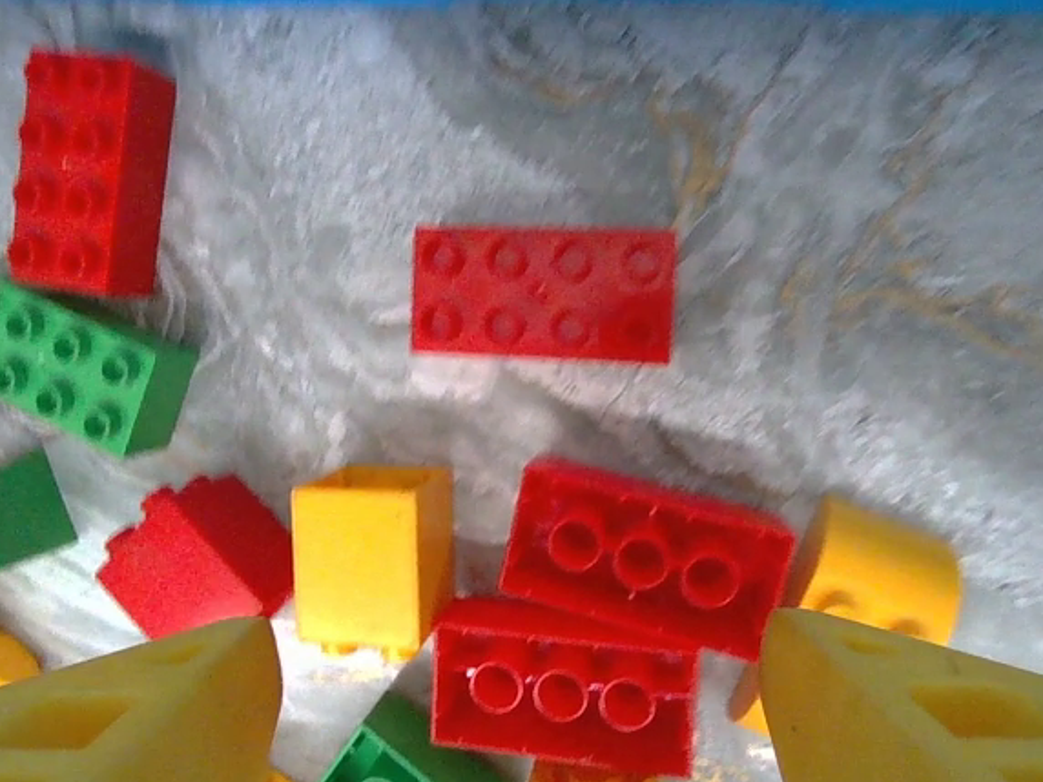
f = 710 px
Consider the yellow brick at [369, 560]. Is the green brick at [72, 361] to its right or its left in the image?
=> left
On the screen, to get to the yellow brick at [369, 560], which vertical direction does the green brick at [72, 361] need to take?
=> down
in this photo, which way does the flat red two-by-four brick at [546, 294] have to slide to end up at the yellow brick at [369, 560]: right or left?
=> left
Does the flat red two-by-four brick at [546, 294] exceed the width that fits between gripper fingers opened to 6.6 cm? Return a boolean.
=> false
